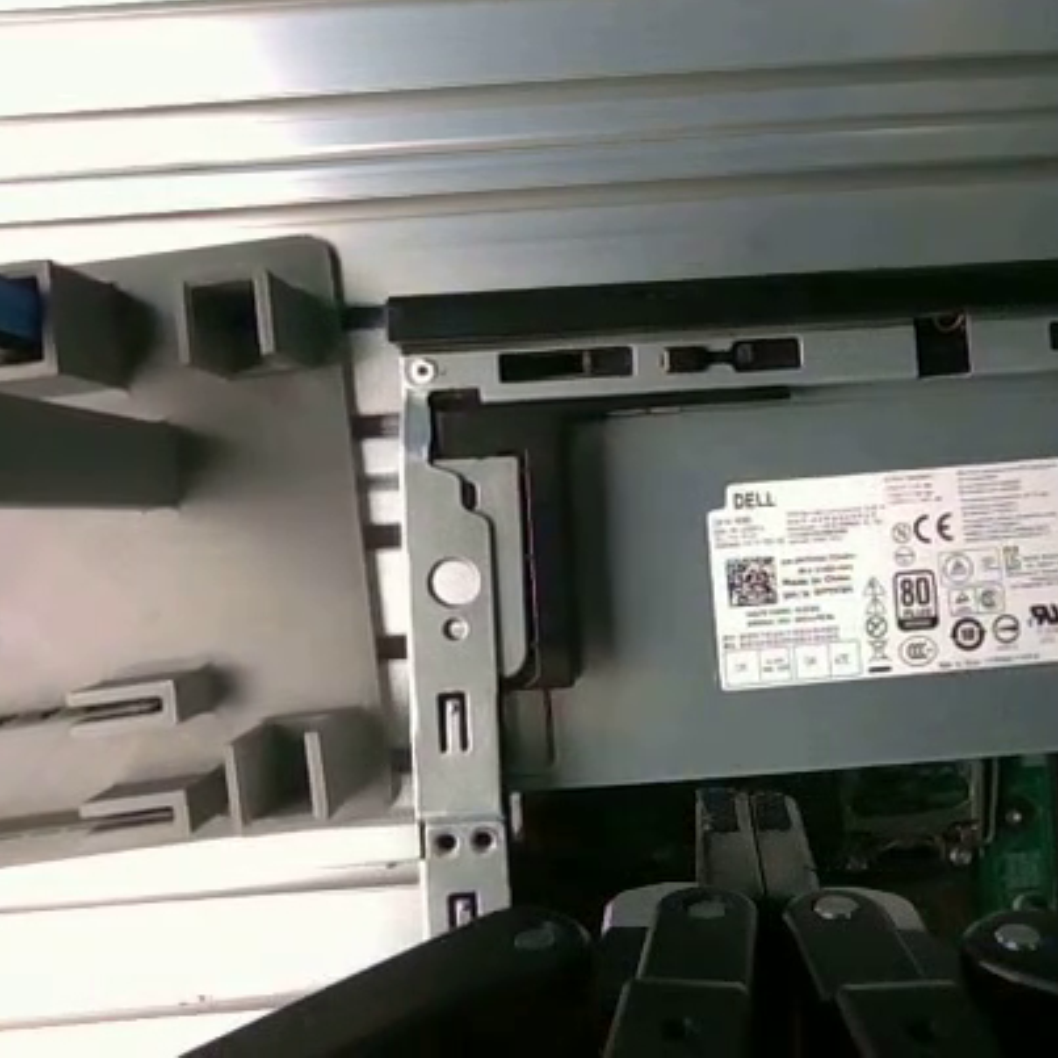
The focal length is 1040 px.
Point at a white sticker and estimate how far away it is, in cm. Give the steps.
Location: (878, 573)
Opposite edges: (888, 474), (904, 673)
Apparent size = √((904 - 888)² + (673 - 474)²) = 200 px
Real size ≈ 4.1 cm
Distance = focal length · real size / apparent size = 1040 · 4.1 / 200 = 21.3 cm
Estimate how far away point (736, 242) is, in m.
0.377
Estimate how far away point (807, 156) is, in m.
0.379
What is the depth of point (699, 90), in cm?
38.0
